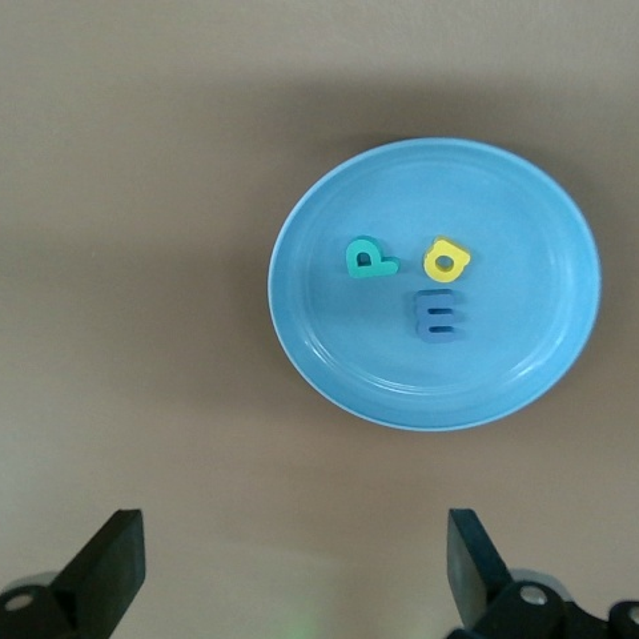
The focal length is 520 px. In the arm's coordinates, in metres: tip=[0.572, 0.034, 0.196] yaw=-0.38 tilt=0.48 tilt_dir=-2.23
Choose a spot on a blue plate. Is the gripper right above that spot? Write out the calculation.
Blue plate: at (517, 316)
Going straight down, the gripper lands at: (355, 268)
Offset right in the picture ≈ 0.105 m
Offset up in the picture ≈ -0.031 m
Picture right, in the arm's axes = (cos(yaw), sin(yaw)) = (cos(-0.38), sin(-0.38)) = (0.929, -0.371)
Picture up, in the arm's axes = (-sin(yaw), cos(yaw)) = (0.371, 0.929)
Move = offset right · picture right + offset up · picture up = 0.105 · (0.929, -0.371) + (-0.031) · (0.371, 0.929) = (0.086, -0.068) m
Goal = tip + move = (0.572, 0.034) + (0.086, -0.068) = (0.658, -0.034) m
Length of the move = √(0.086² + (-0.068)²) = 0.110 m
Lined up (within 0.02 m)? 0.110 ≥ 0.02, so no
